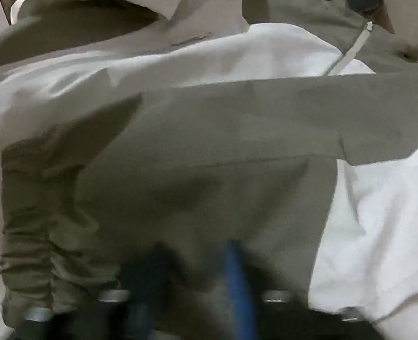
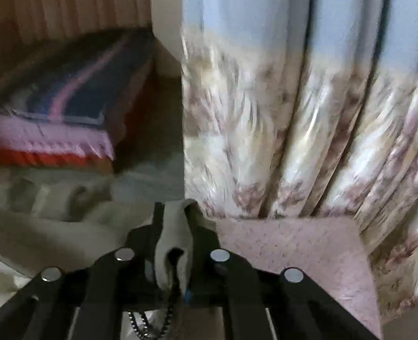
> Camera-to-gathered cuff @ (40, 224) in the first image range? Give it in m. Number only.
0.107
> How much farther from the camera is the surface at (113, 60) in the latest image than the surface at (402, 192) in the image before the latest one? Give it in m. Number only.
1.287
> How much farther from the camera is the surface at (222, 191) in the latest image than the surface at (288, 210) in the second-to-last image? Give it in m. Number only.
0.233
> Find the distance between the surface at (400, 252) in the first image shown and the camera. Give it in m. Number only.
0.114
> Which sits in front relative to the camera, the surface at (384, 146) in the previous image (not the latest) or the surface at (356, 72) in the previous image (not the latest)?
surface at (384, 146) in the previous image (not the latest)
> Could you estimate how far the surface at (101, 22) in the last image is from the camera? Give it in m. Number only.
2.325
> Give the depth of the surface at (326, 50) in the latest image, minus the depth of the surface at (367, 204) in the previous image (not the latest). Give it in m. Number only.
0.049
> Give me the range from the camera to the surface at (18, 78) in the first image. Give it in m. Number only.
0.151
